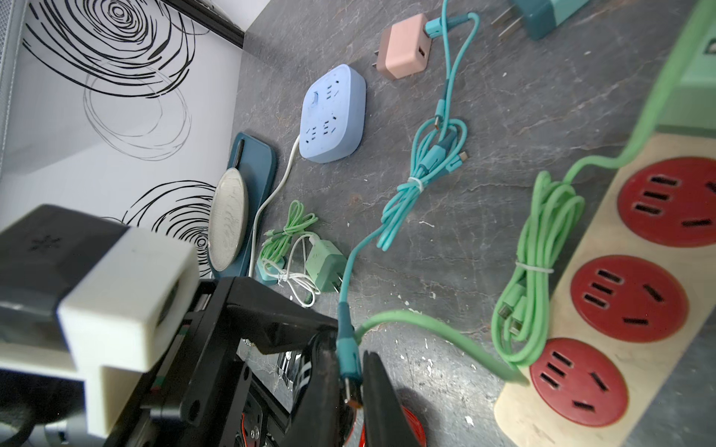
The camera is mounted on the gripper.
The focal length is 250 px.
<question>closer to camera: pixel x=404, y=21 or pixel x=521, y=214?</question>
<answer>pixel x=521, y=214</answer>
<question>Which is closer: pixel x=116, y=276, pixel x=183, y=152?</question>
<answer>pixel x=116, y=276</answer>
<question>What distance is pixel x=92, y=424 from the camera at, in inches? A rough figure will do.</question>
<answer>4</answer>
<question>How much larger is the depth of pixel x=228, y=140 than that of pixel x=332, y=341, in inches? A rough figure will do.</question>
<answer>22</answer>
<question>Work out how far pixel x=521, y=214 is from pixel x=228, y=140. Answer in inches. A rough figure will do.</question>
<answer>29</answer>
